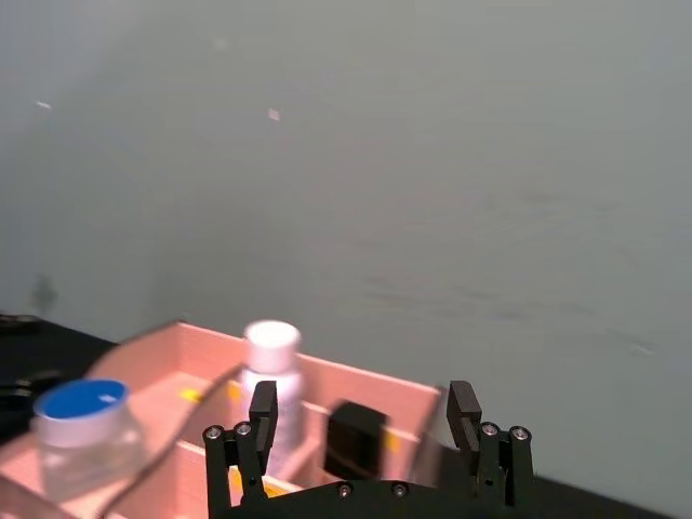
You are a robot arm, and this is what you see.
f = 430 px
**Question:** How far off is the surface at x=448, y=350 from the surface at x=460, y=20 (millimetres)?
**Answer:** Just about 340 millimetres.

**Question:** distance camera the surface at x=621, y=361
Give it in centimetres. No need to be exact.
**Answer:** Around 40 centimetres.

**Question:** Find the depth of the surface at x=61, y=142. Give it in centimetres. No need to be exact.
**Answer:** Roughly 67 centimetres from the viewpoint.

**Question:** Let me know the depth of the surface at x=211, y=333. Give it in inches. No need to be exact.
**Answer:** That's 17 inches.

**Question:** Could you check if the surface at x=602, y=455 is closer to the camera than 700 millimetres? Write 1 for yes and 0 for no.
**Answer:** 1

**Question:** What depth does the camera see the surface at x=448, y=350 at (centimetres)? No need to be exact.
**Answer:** About 47 centimetres from the camera.

